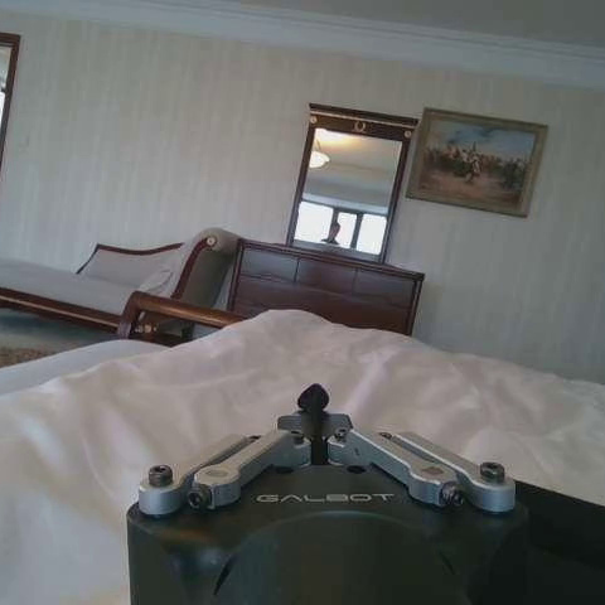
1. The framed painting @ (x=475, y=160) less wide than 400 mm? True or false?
false
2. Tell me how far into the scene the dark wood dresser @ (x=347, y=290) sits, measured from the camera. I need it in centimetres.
around 304.3 cm
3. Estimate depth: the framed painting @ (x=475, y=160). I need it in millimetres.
around 3328 mm
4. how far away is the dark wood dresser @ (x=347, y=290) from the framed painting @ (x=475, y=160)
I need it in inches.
around 51.1 in
